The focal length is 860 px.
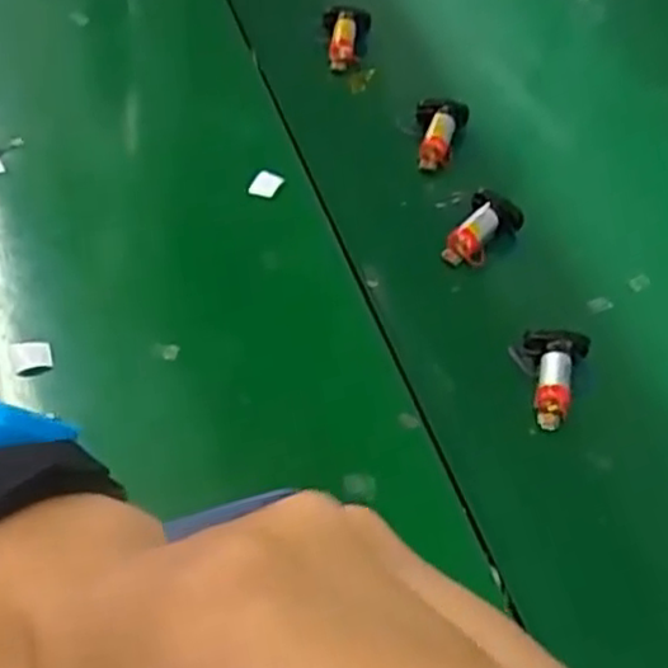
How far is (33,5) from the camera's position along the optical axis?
58.1 cm

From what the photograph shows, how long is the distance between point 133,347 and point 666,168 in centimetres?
37.3

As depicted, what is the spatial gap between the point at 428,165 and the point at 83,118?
0.22 metres

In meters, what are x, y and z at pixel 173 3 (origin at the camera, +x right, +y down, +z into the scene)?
(-0.114, -0.234, 0.611)

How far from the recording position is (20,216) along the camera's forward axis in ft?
1.56

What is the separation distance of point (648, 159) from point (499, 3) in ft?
0.68

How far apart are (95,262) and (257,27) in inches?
10.46

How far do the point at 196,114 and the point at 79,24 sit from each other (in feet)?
0.40

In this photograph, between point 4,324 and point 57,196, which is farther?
point 57,196

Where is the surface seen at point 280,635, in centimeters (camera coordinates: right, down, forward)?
(-0.8, 4.5, 12.7)

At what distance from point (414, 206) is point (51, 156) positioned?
216 millimetres

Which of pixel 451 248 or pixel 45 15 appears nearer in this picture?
pixel 451 248

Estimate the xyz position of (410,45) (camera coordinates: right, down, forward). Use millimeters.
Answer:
(56, -209, 623)

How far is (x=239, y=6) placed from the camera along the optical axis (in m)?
0.66

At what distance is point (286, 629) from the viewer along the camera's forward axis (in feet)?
0.42

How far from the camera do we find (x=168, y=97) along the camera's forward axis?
56.7 centimetres

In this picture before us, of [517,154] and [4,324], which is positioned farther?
[517,154]

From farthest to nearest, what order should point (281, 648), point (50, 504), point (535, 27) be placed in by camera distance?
point (535, 27), point (50, 504), point (281, 648)

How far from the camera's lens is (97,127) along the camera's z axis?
0.53 meters

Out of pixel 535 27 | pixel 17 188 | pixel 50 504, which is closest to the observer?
pixel 50 504

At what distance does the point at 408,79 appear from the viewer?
585 millimetres

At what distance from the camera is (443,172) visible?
536mm

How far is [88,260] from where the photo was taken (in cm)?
46.9
